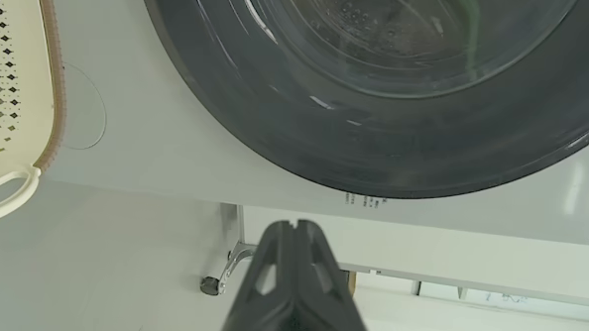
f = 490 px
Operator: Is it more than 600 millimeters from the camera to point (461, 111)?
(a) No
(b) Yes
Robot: (a)
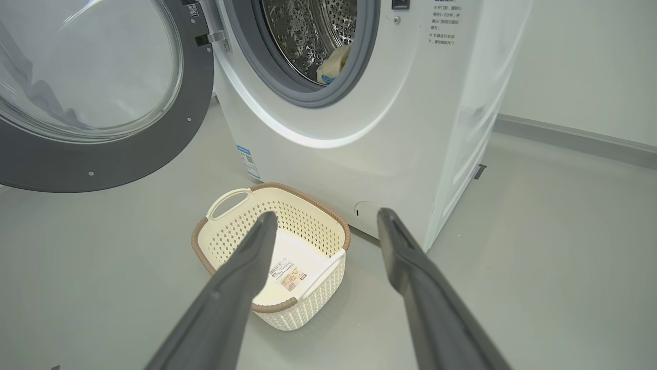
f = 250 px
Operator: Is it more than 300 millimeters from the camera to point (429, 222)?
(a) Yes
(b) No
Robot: (a)
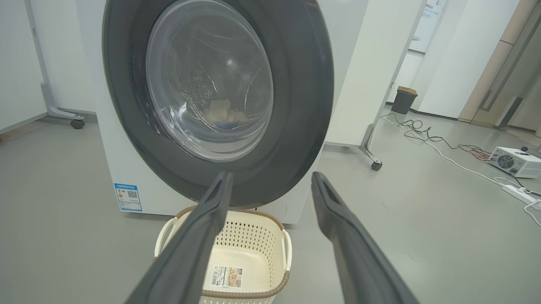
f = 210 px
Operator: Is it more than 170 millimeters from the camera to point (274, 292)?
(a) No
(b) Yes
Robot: (b)
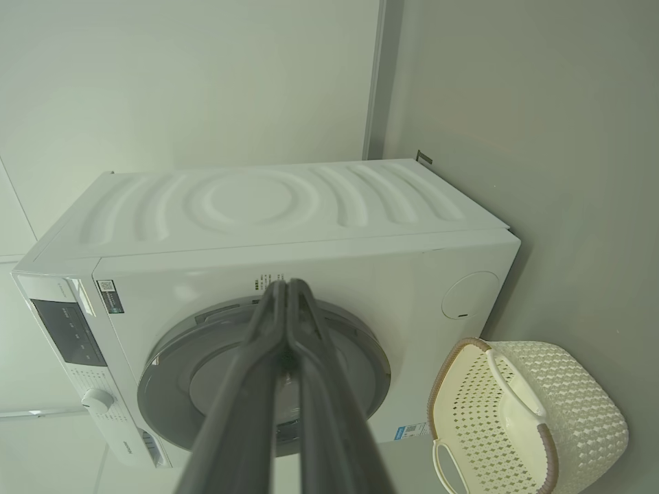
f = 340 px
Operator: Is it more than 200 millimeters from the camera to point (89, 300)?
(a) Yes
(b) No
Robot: (a)
